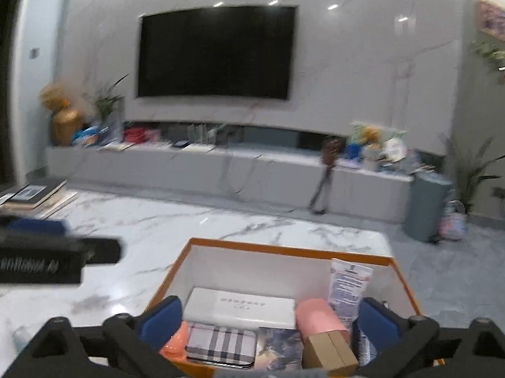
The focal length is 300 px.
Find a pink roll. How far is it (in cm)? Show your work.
Location: (317, 317)
Endpoints: (295, 319), (339, 318)
Span in the image = √((339 − 295)² + (319 − 318)²) = 44 px
Real span ≈ 6.2 cm
Distance from the camera = focal length × real span ÷ span in the image = 300 × 6.2 ÷ 44 = 42.3 cm
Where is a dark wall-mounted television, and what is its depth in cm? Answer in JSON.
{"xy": [217, 51], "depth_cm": 178.0}
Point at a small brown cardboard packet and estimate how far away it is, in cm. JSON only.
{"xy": [329, 352], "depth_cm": 31.9}
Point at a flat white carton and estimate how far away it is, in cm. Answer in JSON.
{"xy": [240, 307], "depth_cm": 42.3}
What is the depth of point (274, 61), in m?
1.765
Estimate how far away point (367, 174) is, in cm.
185.1
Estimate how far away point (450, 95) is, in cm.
171.1
